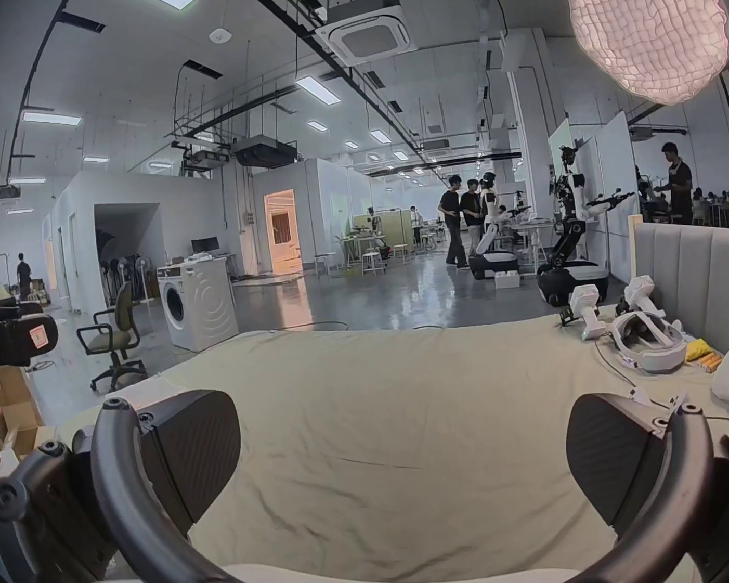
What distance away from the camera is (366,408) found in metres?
0.746

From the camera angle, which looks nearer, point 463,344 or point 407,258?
point 463,344

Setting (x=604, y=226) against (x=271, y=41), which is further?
(x=271, y=41)

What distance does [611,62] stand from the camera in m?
0.723

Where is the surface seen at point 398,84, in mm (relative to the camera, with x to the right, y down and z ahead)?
(789, -5700, 6768)

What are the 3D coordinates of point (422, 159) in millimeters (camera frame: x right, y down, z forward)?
(1537, -3588, 7395)

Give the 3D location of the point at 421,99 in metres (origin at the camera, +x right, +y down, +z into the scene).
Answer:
(1.546, -5.576, 7.218)

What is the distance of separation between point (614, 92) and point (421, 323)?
8.293 metres

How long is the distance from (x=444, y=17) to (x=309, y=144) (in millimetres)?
5121

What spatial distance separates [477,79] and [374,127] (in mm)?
3227

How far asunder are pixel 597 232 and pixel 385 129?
632.6cm

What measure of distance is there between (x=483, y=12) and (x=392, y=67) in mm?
3514

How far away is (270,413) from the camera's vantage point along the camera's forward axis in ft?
2.520

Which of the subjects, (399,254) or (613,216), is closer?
(613,216)

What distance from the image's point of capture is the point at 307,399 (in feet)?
2.713

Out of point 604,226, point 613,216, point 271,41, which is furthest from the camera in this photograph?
point 271,41

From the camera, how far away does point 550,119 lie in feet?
15.008

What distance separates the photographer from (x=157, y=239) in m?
6.340

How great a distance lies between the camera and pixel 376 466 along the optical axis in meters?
0.531

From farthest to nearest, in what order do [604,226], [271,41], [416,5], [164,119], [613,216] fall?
[164,119] > [271,41] > [416,5] > [604,226] > [613,216]

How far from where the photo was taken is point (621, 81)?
75.1 cm

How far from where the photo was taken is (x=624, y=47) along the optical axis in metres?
0.595

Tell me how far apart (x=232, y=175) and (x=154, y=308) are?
4.255 m
